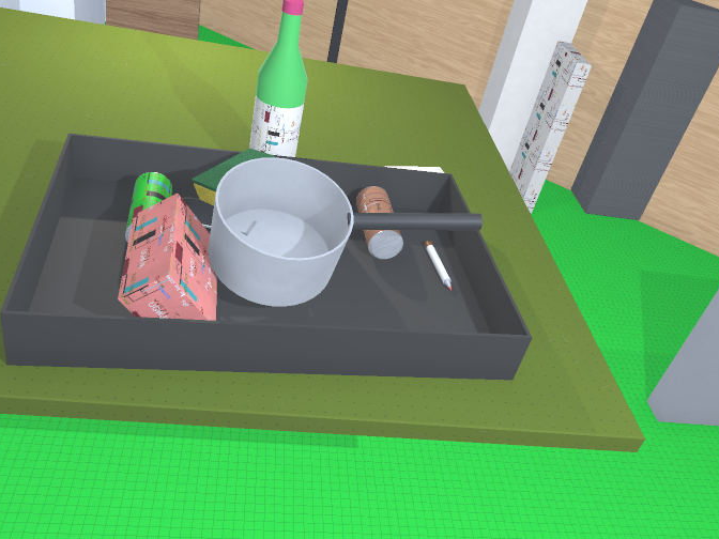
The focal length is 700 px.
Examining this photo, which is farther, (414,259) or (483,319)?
(414,259)

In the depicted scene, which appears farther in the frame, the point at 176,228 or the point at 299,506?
the point at 299,506

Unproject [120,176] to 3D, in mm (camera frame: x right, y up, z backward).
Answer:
(-368, 143, -1078)

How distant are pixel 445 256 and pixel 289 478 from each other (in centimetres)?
94.1

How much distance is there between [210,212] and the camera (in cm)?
103.1

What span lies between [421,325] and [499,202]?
0.425 m

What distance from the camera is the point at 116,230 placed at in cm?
98.3

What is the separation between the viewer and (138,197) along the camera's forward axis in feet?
3.179

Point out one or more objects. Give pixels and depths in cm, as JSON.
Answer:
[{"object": "marker", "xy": [438, 264], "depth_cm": 105.6}, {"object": "box", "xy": [168, 264], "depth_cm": 76.8}, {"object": "bottle", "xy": [280, 89], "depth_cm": 104.7}, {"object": "can", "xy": [379, 240], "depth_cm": 102.8}]

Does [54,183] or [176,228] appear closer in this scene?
[176,228]

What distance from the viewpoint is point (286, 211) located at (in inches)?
38.01

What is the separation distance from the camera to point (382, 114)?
58.72 inches

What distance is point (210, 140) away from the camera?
4.101ft

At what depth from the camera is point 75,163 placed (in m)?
1.053

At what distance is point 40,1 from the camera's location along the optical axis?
7.225 feet

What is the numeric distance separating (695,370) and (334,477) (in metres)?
1.141

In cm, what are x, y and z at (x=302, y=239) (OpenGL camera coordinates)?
(-7.8, 4.1, -94.6)

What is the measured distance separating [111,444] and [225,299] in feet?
3.430
